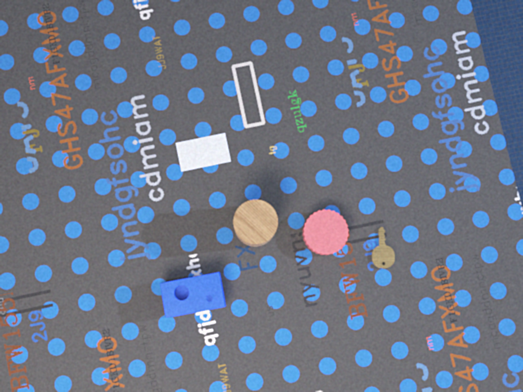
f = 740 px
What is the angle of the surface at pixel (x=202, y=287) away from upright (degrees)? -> 90
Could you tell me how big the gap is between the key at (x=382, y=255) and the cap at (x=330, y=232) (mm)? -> 33
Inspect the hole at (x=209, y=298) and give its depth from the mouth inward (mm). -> 3
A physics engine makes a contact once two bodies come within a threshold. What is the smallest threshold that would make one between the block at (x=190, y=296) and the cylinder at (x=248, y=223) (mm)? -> 43
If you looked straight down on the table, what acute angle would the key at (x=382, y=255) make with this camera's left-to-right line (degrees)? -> 89
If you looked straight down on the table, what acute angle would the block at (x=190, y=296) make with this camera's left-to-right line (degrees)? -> 11
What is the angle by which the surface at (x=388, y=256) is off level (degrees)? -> 0
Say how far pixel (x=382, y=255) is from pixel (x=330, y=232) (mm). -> 69
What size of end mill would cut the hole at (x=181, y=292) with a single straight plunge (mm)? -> 17
